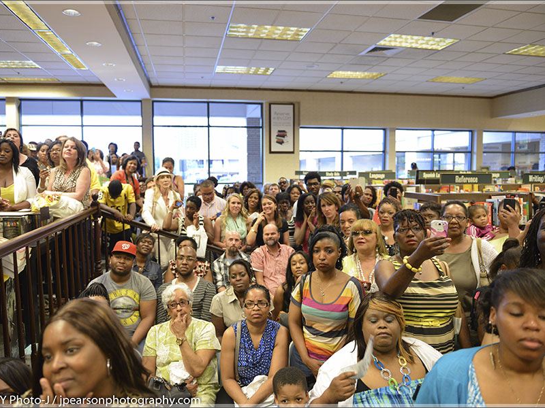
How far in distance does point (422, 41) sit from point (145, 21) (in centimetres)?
499

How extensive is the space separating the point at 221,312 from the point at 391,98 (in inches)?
435

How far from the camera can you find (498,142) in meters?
14.0

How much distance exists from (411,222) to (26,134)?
1142cm

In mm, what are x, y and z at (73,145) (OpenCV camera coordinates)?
(-1814, -538, 3442)

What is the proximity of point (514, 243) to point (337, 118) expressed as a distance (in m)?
9.67

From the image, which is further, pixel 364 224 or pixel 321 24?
pixel 321 24

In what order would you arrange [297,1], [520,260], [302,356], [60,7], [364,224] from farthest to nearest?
1. [297,1]
2. [60,7]
3. [364,224]
4. [302,356]
5. [520,260]

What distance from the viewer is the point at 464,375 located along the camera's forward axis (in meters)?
1.16

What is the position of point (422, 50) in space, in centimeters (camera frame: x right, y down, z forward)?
(299, -308, 780)

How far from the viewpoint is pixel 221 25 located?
20.7 ft

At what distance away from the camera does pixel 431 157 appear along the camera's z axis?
13327mm

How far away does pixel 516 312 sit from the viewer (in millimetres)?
1081

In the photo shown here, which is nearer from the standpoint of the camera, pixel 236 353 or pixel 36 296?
pixel 236 353

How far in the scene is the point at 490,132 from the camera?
13.8m

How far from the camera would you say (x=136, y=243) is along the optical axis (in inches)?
154

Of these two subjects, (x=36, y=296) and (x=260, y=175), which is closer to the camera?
(x=36, y=296)

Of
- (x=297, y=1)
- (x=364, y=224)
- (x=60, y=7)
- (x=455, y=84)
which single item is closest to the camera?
(x=364, y=224)

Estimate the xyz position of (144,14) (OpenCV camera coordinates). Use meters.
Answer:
(-1.94, -2.87, 5.73)

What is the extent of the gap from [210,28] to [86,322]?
20.5 feet

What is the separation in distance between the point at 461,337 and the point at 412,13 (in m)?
5.25

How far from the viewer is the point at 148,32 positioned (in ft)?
21.2

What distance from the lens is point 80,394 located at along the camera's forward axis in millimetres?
1105
